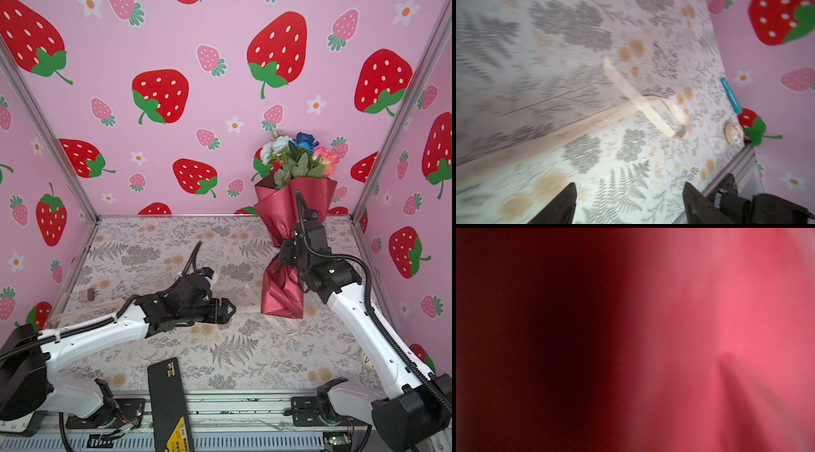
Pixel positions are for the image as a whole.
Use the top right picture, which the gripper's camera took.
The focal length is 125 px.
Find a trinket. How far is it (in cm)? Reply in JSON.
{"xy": [732, 132], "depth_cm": 39.4}
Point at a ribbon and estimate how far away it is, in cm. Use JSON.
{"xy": [642, 108], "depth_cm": 26.8}
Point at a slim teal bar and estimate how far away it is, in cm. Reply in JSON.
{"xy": [731, 95], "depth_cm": 45.1}
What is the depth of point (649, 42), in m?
0.300
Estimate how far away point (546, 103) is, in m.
0.186
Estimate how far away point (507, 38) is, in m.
0.173
